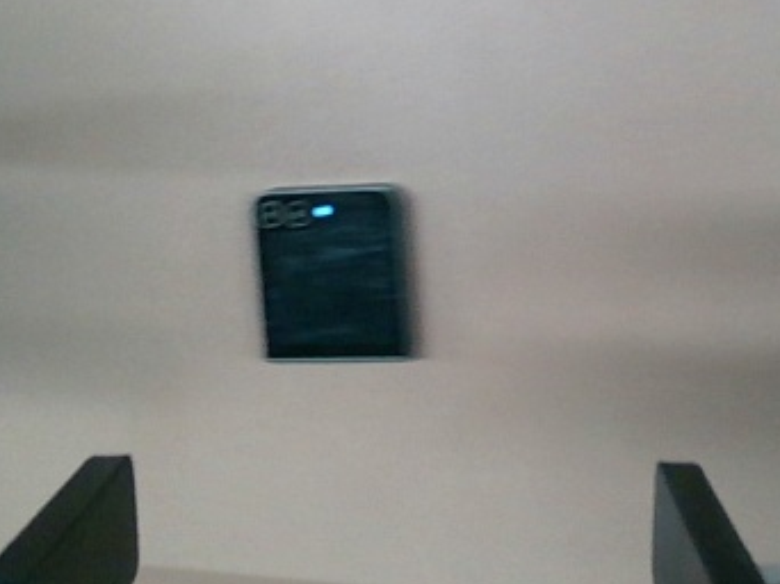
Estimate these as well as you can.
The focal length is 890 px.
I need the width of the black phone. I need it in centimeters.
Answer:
around 7 centimetres
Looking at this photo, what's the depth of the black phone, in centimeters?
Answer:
around 42 centimetres
